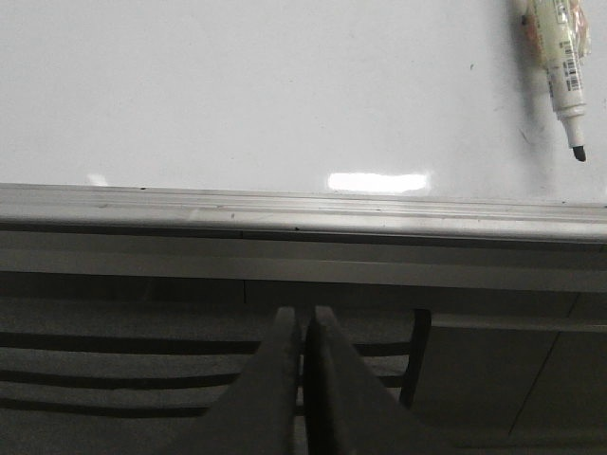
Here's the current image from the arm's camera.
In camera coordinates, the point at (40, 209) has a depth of 24.7 cm.
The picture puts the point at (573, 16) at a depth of 22.5 cm.
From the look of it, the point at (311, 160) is 24.8 cm from the camera.
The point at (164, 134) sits 24.9 cm from the camera.
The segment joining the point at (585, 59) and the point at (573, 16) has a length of 3.0 cm.
